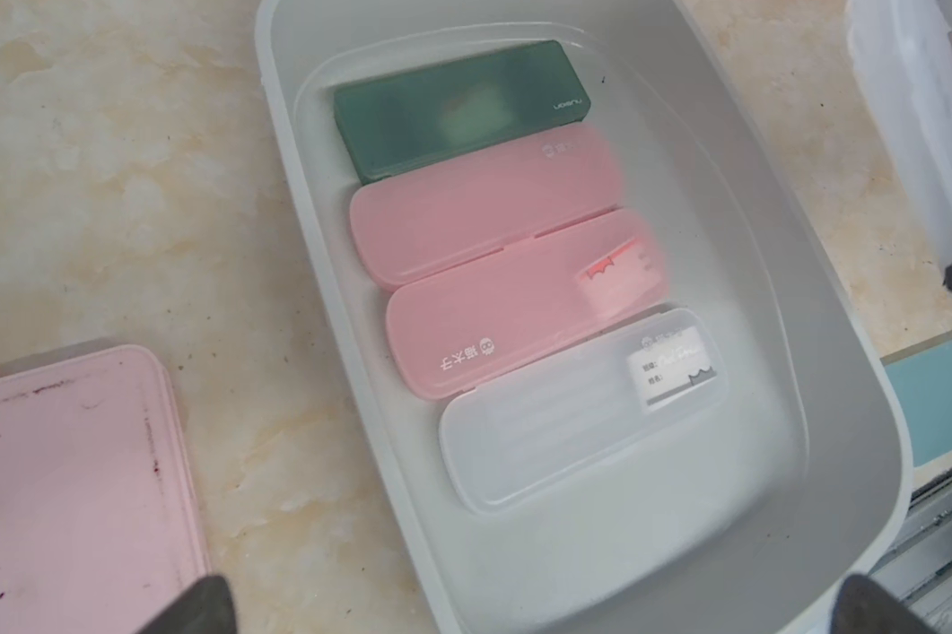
Operator: In the real world, how wide is the pink case at pixel column 443, row 213, in cm?
Robot: 6.9 centimetres.
Operator: What gripper opening do I need for the green case at pixel column 414, row 117, in cm?
Robot: 7.1 centimetres.
Operator: Can you tell how far the green case at pixel column 414, row 117 is from the camera, in cm?
Robot: 43.2 centimetres.
Operator: distance from the pink case at pixel column 443, row 213 to the green case at pixel column 414, row 117, in cm?
Robot: 7.2 centimetres.
Operator: Give me the range from the camera to the pink case at pixel column 443, row 213. [cm]
Robot: 41.6 centimetres.
